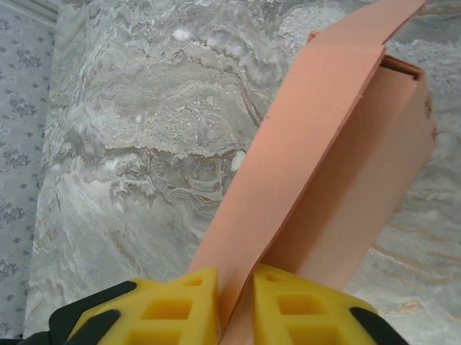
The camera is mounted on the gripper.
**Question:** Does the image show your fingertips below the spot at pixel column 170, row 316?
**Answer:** no

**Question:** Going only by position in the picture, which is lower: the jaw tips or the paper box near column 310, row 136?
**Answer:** the jaw tips

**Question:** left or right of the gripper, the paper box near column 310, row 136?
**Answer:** right

